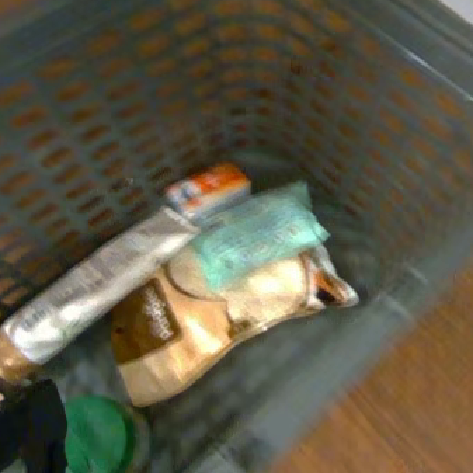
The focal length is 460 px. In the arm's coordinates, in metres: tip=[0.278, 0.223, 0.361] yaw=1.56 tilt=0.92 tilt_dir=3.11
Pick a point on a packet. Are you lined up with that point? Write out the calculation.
Packet: pixel (183, 323)
Going straight down, the gripper lands at: (282, 433)
Offset right in the image ≈ -0.092 m
Offset up in the image ≈ 0.109 m
Image right, in the arm's axes = (cos(yaw), sin(yaw)) = (cos(1.56), sin(1.56)) = (0.011, 1.000)
Image up, in the arm's axes = (-sin(yaw), cos(yaw)) = (-1.000, 0.011)
Move = offset right × image right + offset up × image up = -0.092 × (0.011, 1.000) + 0.109 × (-1.000, 0.011) = (-0.110, -0.091) m
New position = tip + move = (0.278, 0.223) + (-0.110, -0.091) = (0.168, 0.132) m
Length of the move = √((-0.110)² + (-0.091)²) = 0.143 m
Lined up (within 0.02 m)? 0.143 ≥ 0.02, so no
